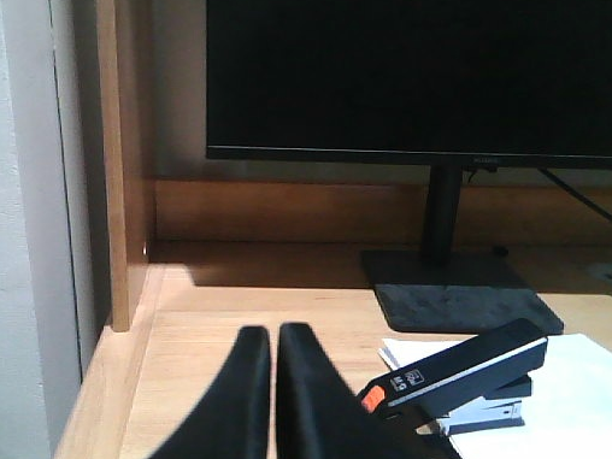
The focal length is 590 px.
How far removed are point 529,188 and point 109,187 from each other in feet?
1.759

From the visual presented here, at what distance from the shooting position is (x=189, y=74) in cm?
69.5

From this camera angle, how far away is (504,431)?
0.433 meters

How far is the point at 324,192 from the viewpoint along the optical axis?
749 mm

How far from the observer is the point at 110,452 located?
0.394 m

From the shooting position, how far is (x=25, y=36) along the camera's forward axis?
1.550 ft

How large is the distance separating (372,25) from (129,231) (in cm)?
28.6

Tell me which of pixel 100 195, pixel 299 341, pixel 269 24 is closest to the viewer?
pixel 299 341

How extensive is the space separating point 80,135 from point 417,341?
1.256 ft

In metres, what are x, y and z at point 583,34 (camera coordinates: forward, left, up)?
(0.554, -0.250, 0.177)

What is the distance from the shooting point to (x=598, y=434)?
0.436 metres

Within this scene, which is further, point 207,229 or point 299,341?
point 207,229

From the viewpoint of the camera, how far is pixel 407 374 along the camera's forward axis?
0.413 meters

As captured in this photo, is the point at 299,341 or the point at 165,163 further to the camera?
the point at 165,163

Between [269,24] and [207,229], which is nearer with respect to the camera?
[269,24]

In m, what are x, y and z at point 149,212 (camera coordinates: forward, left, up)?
(0.677, 0.180, 0.019)

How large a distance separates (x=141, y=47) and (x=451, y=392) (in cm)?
41.7

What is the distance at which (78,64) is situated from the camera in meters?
0.571

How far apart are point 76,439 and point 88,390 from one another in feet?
0.165

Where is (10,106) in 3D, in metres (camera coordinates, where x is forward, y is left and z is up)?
(0.461, 0.235, 0.098)

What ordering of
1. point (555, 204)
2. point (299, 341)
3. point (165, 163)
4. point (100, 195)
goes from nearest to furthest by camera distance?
1. point (299, 341)
2. point (100, 195)
3. point (165, 163)
4. point (555, 204)

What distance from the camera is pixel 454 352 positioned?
423mm

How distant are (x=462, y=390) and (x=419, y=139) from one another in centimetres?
25.0
